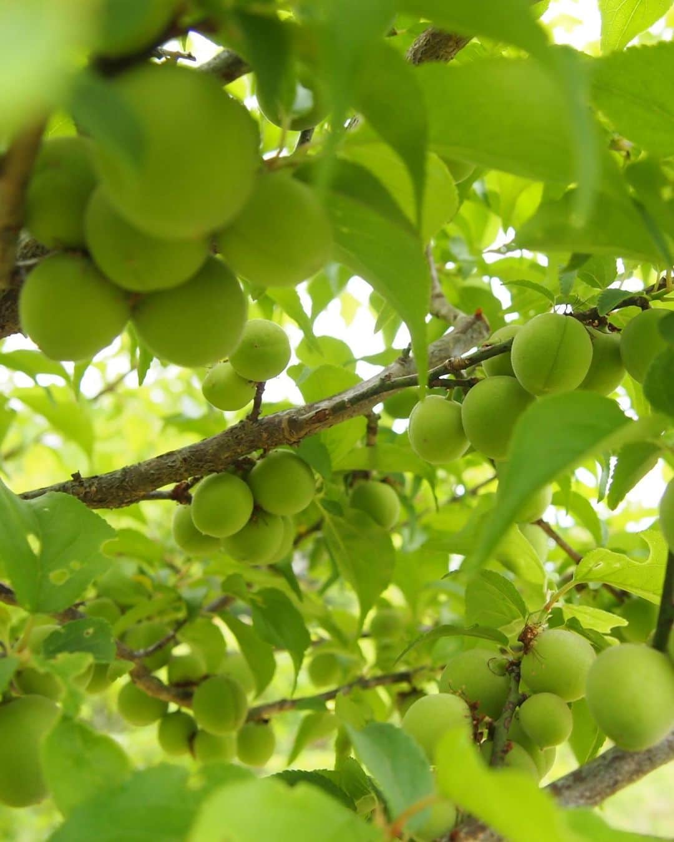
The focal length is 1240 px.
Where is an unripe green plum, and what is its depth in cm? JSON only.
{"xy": [180, 154], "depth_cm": 27.1}
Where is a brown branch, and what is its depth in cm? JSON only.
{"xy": [274, 428], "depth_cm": 49.8}
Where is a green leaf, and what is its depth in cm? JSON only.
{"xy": [554, 452], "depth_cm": 30.3}
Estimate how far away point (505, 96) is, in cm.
29.8
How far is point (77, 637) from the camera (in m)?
0.375
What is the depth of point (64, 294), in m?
0.307
